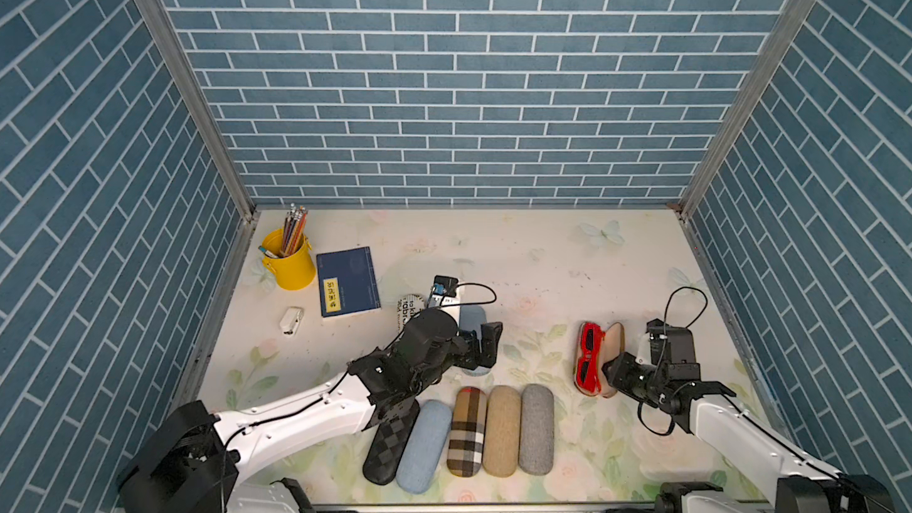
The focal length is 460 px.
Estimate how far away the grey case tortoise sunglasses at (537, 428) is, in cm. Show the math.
Physical size ≈ 15.7 cm
Endpoints: (537, 384), (537, 473)
Apparent size = 473 - 384 = 89 px
Distance = focal length * physical size / apparent size = 460 * 15.7 / 89 = 81.1 cm
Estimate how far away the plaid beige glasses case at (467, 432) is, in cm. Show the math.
Physical size ≈ 15.4 cm
Endpoints: (465, 476), (469, 387)
Apparent size = sqrt((469 - 465)^2 + (476 - 387)^2) = 89 px
Distance = focal length * physical size / apparent size = 460 * 15.4 / 89 = 79.6 cm
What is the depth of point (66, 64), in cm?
67.7
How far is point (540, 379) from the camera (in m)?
0.932
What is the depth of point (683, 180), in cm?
120.7
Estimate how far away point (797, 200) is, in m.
0.880
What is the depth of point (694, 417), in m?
0.617
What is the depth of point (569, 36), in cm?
91.3
